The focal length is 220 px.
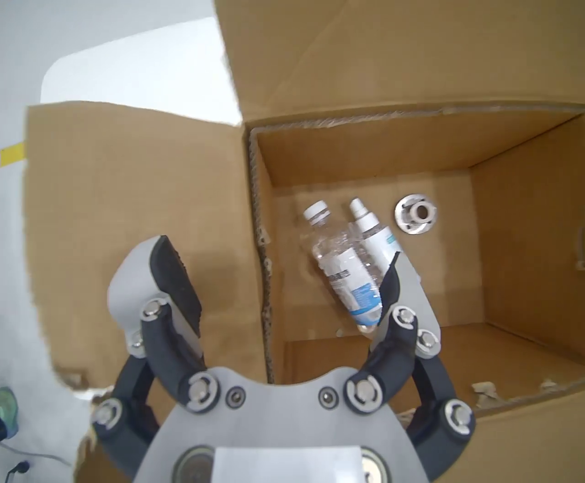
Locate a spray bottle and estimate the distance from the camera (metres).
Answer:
(372,231), 0.282 metres

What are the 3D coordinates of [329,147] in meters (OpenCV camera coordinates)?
(0.043, -0.093, 0.210)

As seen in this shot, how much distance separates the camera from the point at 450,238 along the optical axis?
1.011 feet

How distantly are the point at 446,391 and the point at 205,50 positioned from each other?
487 mm

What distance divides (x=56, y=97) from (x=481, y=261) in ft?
2.435

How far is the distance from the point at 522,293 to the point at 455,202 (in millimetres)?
143

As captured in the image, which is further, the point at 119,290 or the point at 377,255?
the point at 377,255

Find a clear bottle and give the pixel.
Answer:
(343, 280)

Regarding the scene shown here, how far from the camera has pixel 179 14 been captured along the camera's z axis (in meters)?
0.335

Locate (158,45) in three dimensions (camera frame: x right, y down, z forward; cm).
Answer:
(-21.1, -33.1, 33.8)

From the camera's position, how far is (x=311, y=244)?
0.311 metres

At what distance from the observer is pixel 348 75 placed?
0.144m

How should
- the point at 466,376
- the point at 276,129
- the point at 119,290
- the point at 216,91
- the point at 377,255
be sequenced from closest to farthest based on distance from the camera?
1. the point at 119,290
2. the point at 276,129
3. the point at 466,376
4. the point at 377,255
5. the point at 216,91

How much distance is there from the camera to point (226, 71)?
13.21 inches

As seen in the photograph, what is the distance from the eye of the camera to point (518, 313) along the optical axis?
0.245 m

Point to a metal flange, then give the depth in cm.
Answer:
[414,213], 29.5 cm

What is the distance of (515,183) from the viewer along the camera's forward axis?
24.3cm

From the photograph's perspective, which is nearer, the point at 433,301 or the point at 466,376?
the point at 466,376

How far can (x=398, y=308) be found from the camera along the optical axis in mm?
85
